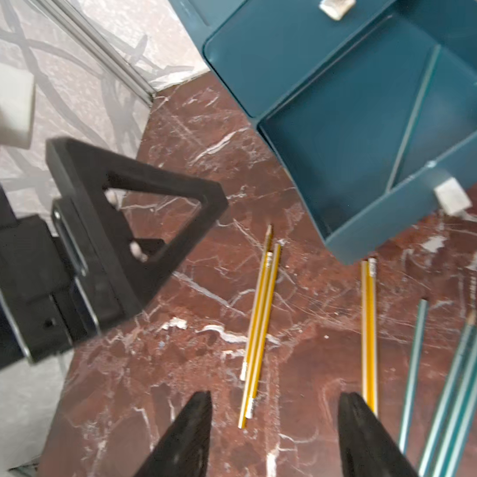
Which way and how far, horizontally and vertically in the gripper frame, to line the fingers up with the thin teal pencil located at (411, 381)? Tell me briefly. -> You'd move 4.8 inches right and 5.5 inches down.
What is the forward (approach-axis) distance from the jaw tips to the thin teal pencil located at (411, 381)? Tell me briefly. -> The thin teal pencil located at (411, 381) is 4.8 inches ahead.
